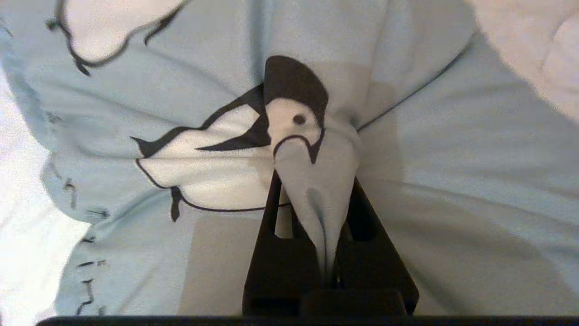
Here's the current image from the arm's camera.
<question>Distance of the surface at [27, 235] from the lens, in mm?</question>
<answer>217 mm</answer>
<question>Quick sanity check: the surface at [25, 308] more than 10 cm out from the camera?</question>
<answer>Yep</answer>
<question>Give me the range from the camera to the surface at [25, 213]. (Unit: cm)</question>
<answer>22.1 cm</answer>
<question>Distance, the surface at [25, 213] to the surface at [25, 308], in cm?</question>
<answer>6.8 cm</answer>
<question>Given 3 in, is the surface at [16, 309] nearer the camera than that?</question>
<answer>Nope</answer>
